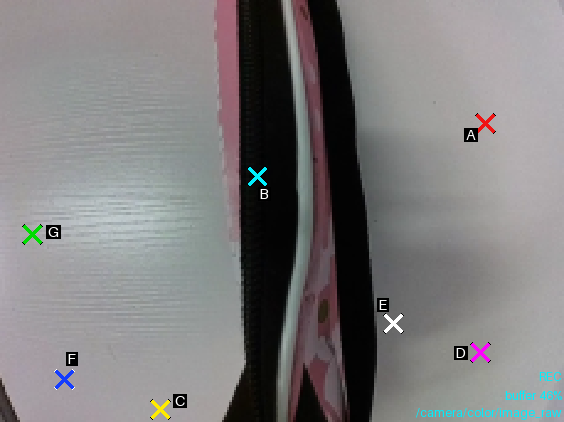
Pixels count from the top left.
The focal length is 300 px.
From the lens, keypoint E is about 21.7 centimeters away.
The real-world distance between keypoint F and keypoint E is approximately 28.3 centimeters.
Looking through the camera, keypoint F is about 18.9 centimeters away.
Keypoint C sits 20.0 centimeters from the camera.
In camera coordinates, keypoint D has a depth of 23.2 centimeters.
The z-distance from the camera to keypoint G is 18.1 centimeters.
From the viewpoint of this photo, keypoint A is 21.7 centimeters away.
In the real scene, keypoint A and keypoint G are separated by 38.7 centimeters, point to point.
